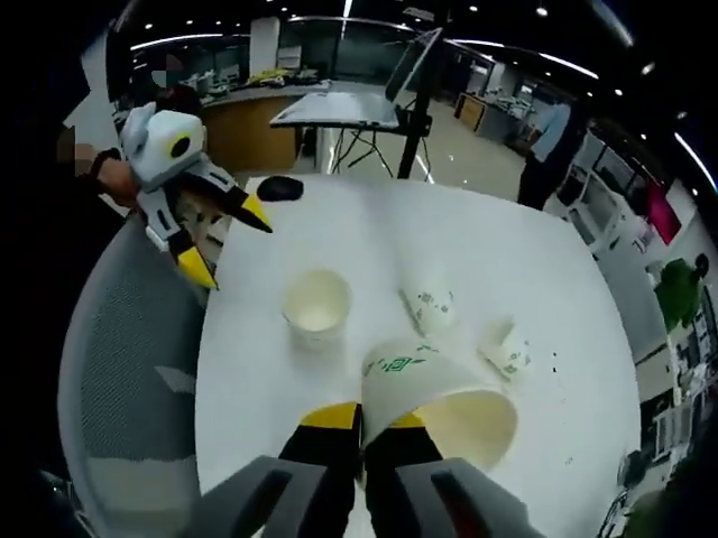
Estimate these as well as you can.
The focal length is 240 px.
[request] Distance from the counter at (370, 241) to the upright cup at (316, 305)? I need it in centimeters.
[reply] 21.1 cm.
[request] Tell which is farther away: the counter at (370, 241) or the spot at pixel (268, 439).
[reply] The counter at (370, 241).
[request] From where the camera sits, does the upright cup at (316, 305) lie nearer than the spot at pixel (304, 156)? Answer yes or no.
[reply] Yes.
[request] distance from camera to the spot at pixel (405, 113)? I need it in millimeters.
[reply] 480 mm.
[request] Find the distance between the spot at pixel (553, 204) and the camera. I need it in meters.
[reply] 2.118 m.
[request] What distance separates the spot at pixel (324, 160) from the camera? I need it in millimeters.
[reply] 1837 mm.
